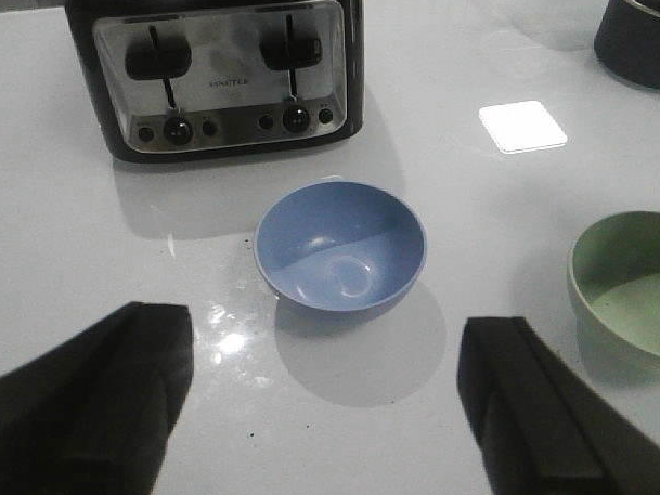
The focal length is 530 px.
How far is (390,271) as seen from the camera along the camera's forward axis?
1.439 ft

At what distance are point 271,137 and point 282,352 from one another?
22.5 centimetres

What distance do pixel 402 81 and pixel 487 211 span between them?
0.232 meters

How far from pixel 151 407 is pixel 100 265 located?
1.371 ft

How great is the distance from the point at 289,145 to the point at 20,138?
0.300m

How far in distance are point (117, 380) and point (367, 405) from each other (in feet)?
1.036

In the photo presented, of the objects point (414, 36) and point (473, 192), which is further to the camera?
point (414, 36)

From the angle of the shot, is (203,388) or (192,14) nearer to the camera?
(203,388)

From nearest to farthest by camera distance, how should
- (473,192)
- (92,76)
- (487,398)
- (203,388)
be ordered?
(487,398)
(203,388)
(92,76)
(473,192)

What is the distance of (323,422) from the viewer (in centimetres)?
37.6

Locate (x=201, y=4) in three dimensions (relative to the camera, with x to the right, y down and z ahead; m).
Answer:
(-0.105, -0.198, 0.429)

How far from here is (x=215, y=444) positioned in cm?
36.7

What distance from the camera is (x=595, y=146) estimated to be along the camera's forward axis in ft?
1.857

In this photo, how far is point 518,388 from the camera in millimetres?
87

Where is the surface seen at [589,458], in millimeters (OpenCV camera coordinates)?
(35, 28, 73)

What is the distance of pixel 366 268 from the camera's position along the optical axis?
1.494 ft

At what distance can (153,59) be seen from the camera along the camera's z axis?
45.1cm

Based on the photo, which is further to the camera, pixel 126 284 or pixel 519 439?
pixel 126 284

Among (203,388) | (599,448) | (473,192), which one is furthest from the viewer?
(473,192)

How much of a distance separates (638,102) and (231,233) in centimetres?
49.5

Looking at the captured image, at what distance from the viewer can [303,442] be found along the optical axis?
1.207 ft

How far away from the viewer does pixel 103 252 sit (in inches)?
18.75

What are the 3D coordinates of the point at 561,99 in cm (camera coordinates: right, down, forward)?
(27.4, -17.5, 62.2)
